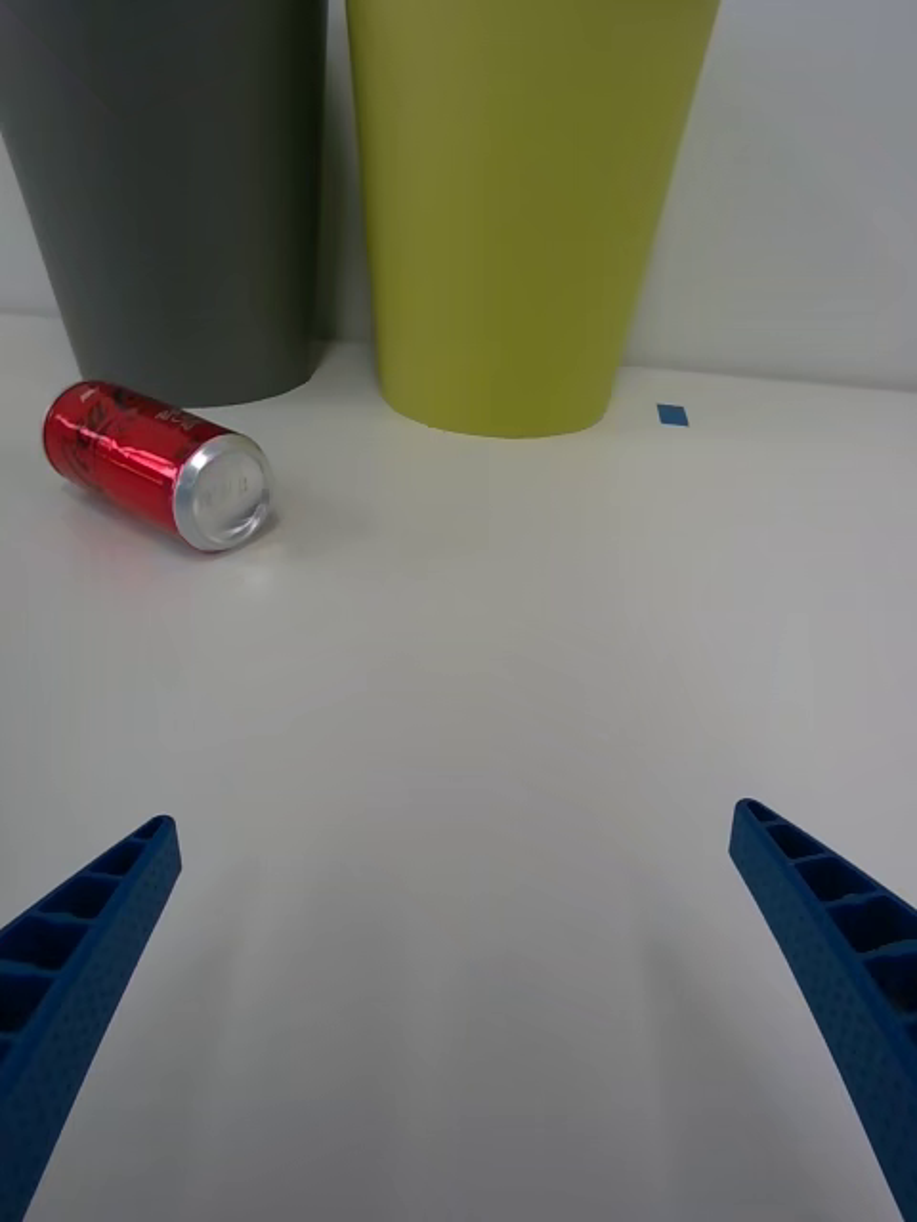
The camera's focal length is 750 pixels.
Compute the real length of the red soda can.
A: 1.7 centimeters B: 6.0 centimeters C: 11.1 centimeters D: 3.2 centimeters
C
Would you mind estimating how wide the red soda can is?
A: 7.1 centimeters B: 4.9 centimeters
B
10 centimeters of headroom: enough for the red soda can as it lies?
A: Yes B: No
A
